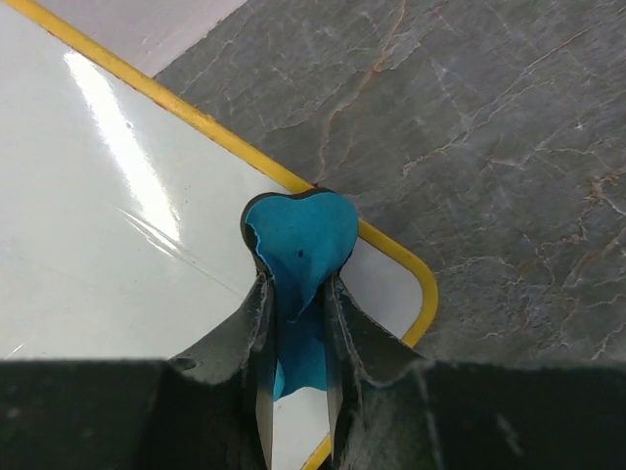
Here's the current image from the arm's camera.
Operator: nearer the camera? the blue eraser at (300,235) or the spot at pixel (573,57)
Robot: The blue eraser at (300,235)
Operator: What's the camera depth reading for the spot at pixel (50,227)?
Robot: About 0.158 m
Operator: Range to the spot at pixel (521,134)?
Robot: About 0.180 m
Operator: The spot at pixel (596,412) further away than the spot at pixel (46,187)?
Robot: No
Operator: Where along the depth axis is the spot at pixel (576,345), counting from the camera?
Robot: About 0.153 m
Operator: Please give distance of the spot at pixel (46,187) from the blue eraser at (300,235).
Robot: About 0.100 m
Operator: Quick one: depth of the spot at pixel (63,137)?
Robot: About 0.152 m
